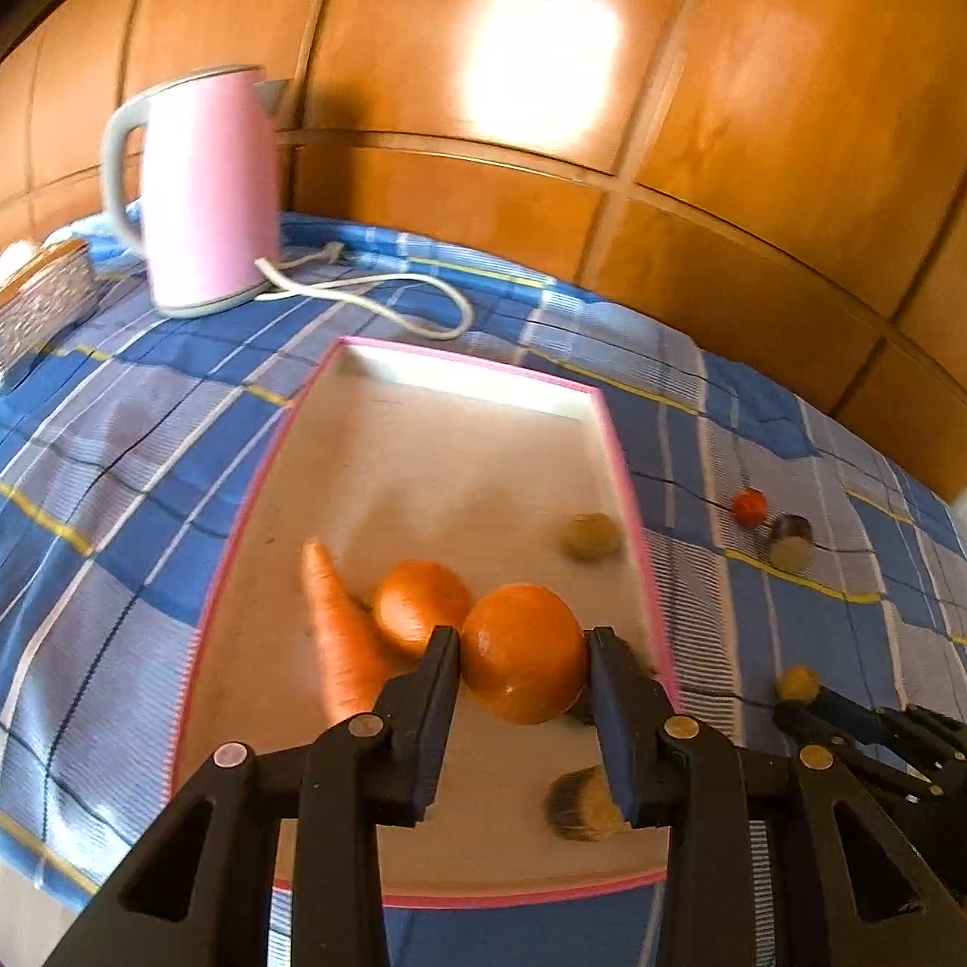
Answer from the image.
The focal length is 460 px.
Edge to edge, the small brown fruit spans 3.4 cm.
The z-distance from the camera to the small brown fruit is 23.5 cm.
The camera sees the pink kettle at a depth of 23.8 cm.
